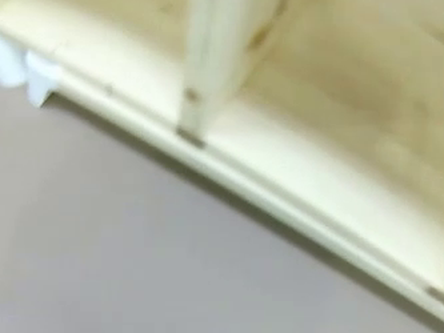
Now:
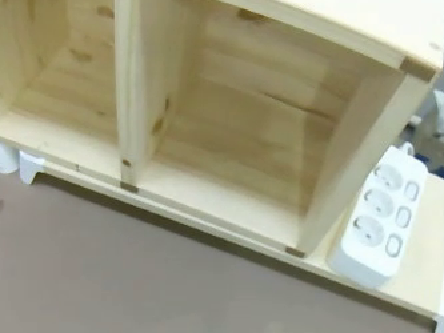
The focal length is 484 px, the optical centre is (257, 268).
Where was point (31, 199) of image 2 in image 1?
[39, 129]
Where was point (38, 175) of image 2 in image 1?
[51, 94]
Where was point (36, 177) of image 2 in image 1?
[49, 98]
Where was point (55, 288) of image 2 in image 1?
[49, 277]
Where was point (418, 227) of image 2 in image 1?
out of view
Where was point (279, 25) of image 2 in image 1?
out of view
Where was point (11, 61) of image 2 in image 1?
out of view
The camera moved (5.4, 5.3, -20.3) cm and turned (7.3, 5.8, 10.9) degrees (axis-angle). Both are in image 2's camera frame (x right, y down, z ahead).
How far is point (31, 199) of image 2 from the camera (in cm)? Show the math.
Same point in image 1: (39, 129)
Lens distortion: too large to triangulate
Depth by eye ≈ 52.7 cm
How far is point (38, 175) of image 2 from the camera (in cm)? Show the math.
Same point in image 1: (51, 94)
Lens distortion: too large to triangulate
Depth by eye ≈ 54.1 cm
